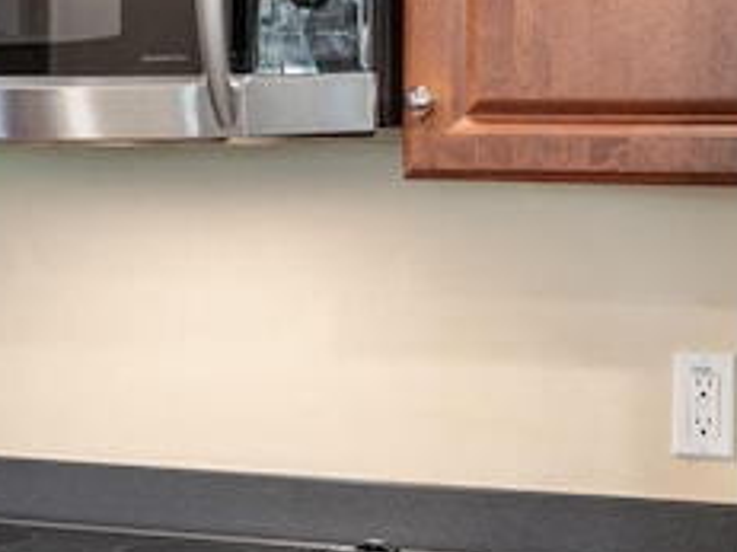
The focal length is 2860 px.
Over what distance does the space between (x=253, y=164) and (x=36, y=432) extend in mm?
444

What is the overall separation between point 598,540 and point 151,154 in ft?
2.35

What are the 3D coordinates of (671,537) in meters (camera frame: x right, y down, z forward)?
(0.33, 0.29, 3.18)

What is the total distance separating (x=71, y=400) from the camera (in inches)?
137

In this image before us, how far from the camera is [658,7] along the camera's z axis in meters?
2.84

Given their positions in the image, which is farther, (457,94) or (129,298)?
(129,298)

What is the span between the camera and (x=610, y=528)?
3.20m

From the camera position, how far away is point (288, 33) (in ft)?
9.73

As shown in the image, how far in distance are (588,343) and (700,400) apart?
143mm

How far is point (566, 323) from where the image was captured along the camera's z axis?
3229 millimetres

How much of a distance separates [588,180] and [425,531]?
1.85 ft

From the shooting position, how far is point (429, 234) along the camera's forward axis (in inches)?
130

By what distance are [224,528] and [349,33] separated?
0.73m

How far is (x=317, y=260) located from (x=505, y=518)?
375 mm

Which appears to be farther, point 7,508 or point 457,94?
point 7,508

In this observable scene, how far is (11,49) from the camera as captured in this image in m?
3.11

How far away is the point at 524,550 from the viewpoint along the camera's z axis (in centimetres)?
324

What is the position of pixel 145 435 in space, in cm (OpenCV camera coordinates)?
(-27, 19, 345)

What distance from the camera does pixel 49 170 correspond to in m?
3.49

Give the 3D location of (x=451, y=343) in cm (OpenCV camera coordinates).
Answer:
(9, 8, 328)
